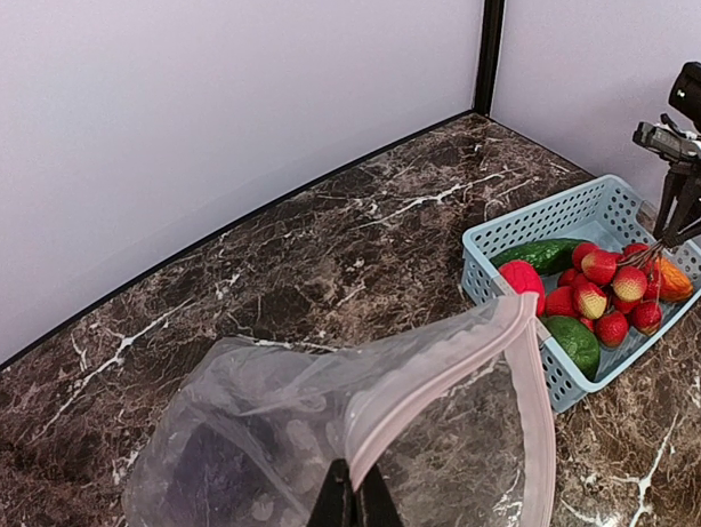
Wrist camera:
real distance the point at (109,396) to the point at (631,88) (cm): 89
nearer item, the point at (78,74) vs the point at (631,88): point at (78,74)
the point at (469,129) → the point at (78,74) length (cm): 65
